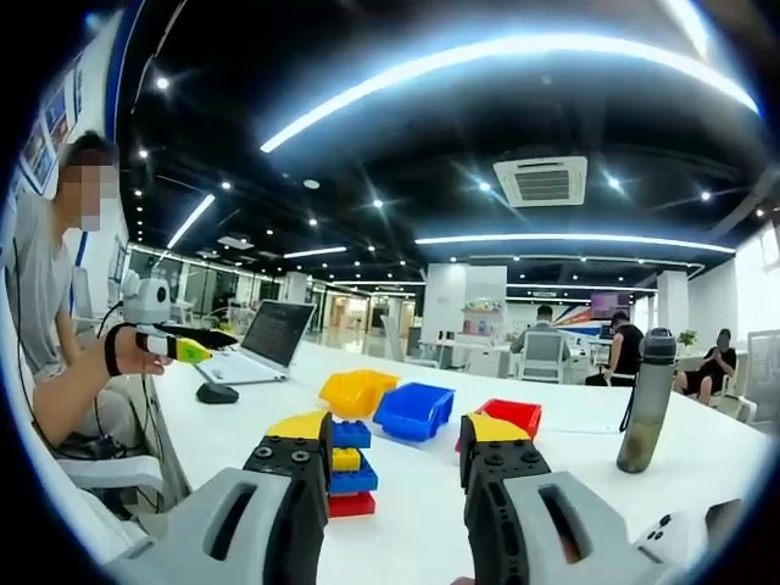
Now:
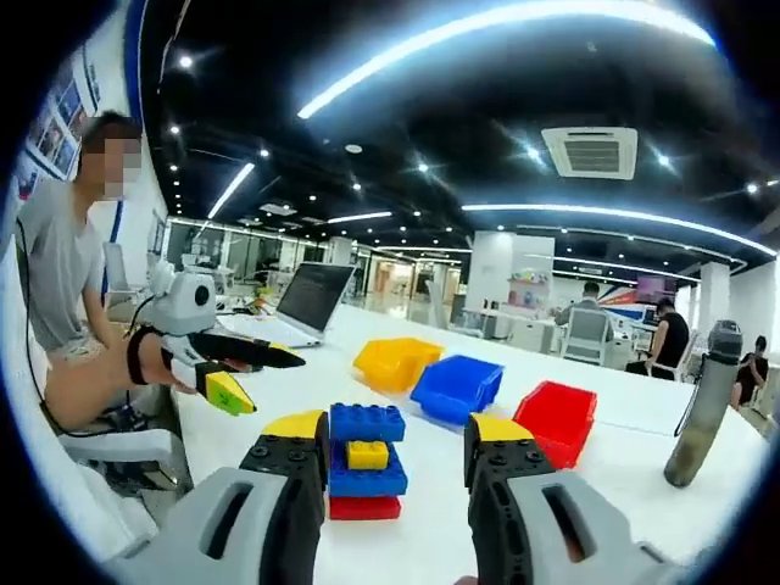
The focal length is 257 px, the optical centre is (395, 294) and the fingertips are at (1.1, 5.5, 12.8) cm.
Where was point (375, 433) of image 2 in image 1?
[347, 442]
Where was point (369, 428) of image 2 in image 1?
[343, 438]
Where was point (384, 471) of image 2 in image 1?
[358, 471]
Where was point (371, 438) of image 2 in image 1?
[344, 446]
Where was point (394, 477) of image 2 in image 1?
[366, 475]
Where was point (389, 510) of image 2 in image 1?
[364, 505]
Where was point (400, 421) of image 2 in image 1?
[367, 432]
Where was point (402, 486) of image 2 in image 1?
[373, 483]
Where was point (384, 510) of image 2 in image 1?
[359, 505]
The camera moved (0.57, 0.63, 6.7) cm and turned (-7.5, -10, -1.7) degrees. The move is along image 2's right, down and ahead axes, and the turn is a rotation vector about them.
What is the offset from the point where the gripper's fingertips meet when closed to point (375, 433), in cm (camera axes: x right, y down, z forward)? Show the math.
Match in image 1: (347, 442)
Lens distortion: too large to triangulate
Depth by eye ~ 19.4 cm
Right of the camera ~ -1.7 cm
Down from the camera ~ 11.7 cm
Offset = (right, down, depth) - fingertips = (-1.7, 11.7, 19.4) - (1.1, 5.5, 12.8) = (-2.8, 6.2, 6.6) cm
Is that point where the fingertips would close? no
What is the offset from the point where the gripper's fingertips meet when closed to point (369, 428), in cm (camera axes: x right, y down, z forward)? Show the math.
Match in image 1: (343, 438)
Lens distortion: too large to triangulate
Depth by eye ~ 19.3 cm
Right of the camera ~ -2.1 cm
Down from the camera ~ 11.2 cm
Offset = (right, down, depth) - fingertips = (-2.1, 11.2, 19.3) - (1.1, 5.5, 12.8) = (-3.2, 5.7, 6.5) cm
Is that point where the fingertips would close? no
